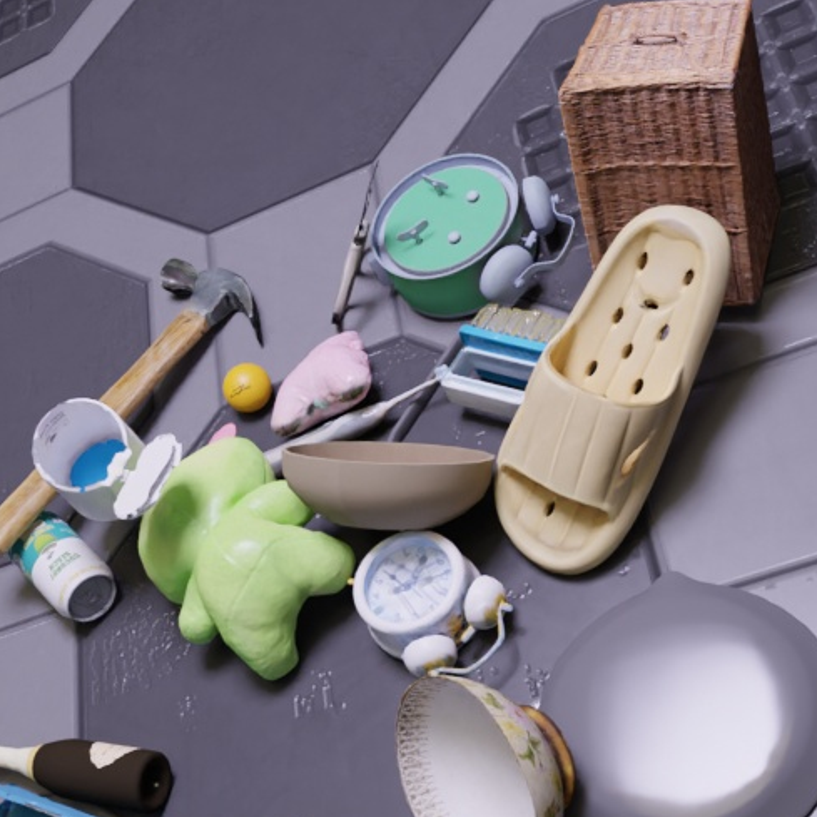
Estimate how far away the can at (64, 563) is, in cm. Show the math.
Opposite edges: (27, 533), (107, 613)
True size parallel to the image plane ≈ 9.3 cm
Size in the image = √((107 - 27)² + (613 - 533)²) = 113 px
Focal length ≈ 1530 px
Distance = focal length × true size / size in the image = 1530 × 9.3 / 113 = 125.9 cm
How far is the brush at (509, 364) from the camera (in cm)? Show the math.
Opposite edges: (538, 308), (477, 416)
True size parallel to the image plane ≈ 9.1 cm
Size in the image = √((538 - 477)² + (416 - 308)²) = 124 px
Distance = focal length × true size / size in the image = 1530 × 9.1 / 124 = 112.3 cm
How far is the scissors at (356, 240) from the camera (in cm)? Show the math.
Opposite edges: (377, 165), (335, 327)
True size parallel to the image plane ≈ 13.4 cm
Size in the image = √((377 - 335)² + (327 - 165)²) = 167 px
Distance = focal length × true size / size in the image = 1530 × 13.4 / 167 = 122.8 cm
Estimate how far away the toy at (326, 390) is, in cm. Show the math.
Opposite edges: (269, 421), (371, 372)
True size parallel to the image plane ≈ 9.1 cm
Size in the image = √((371 - 269)² + (421 - 372)²) = 113 px
Distance = focal length × true size / size in the image = 1530 × 9.1 / 113 = 123.2 cm
